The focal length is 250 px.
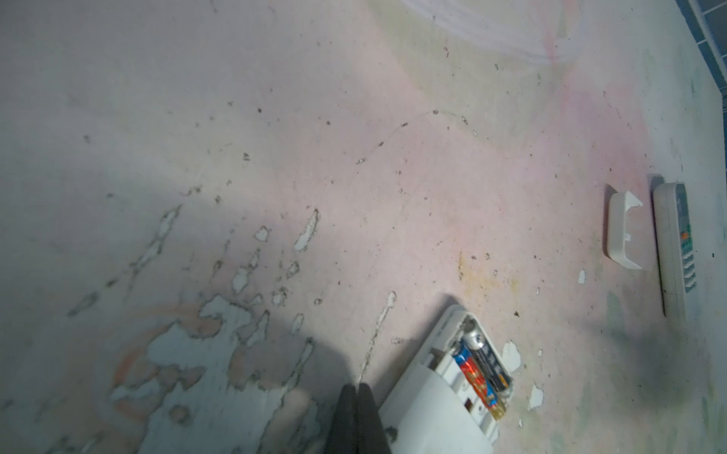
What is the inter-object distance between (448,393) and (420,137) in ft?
0.351

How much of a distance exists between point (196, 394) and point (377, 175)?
0.319 ft

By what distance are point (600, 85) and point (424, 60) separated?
207 mm

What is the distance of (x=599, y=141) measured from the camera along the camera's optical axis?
0.216 metres

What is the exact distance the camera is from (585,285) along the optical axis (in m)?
0.193

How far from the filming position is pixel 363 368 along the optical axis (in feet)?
0.339

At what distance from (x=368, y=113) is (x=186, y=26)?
0.067 metres

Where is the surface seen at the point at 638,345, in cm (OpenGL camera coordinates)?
(26.4, -8.3, -23.5)

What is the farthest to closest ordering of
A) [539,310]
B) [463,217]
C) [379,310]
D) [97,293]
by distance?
1. [539,310]
2. [463,217]
3. [379,310]
4. [97,293]

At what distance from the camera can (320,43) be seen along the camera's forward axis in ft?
0.333

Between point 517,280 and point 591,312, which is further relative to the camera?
point 591,312

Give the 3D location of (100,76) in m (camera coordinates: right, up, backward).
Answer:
(-0.070, 0.045, -0.071)

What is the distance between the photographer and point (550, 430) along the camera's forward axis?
163 millimetres

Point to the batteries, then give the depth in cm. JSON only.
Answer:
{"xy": [486, 368], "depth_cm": 11.6}

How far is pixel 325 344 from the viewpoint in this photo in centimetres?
9.6

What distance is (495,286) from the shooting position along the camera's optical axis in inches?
5.66

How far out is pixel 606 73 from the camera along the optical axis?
0.229 metres

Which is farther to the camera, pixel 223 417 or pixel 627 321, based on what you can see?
pixel 627 321
